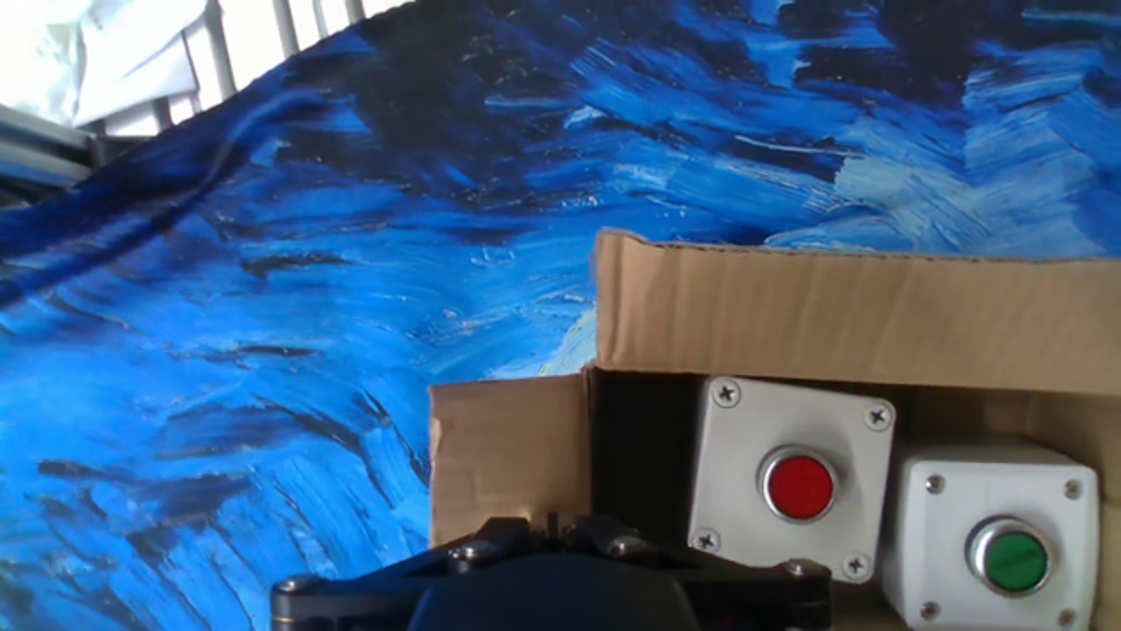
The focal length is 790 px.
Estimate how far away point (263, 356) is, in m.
0.419
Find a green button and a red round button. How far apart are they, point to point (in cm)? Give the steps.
Green button: pixel (1018, 554), depth ~ 26.1 cm
Red round button: pixel (799, 482), depth ~ 25.7 cm
Gap in the image plane ~ 7.7 cm
Depth gap = 26.1 - 25.7 = 0.4 cm
Total distance = sqrt(gap in the image plane**2 + depth gap**2) = sqrt(7.7**2 + 0.4**2) = 7.7 cm
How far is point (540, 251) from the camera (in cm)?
40.7
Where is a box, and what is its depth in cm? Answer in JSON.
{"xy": [974, 339], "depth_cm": 23.1}
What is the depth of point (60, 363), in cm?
42.8
